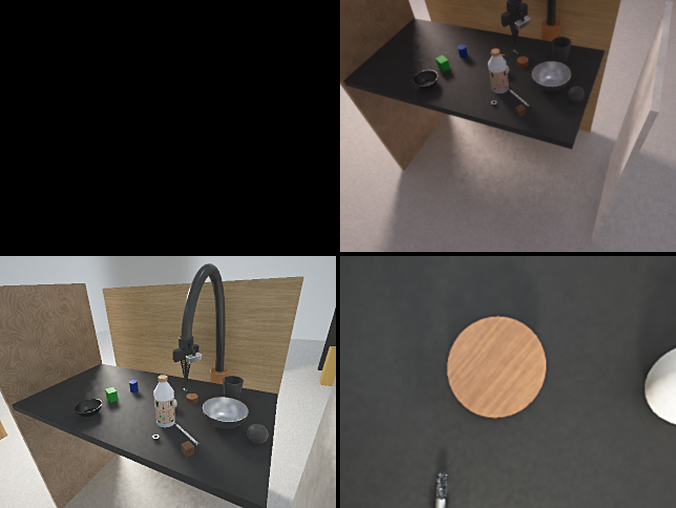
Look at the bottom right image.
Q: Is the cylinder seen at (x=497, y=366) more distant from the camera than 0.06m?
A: Yes
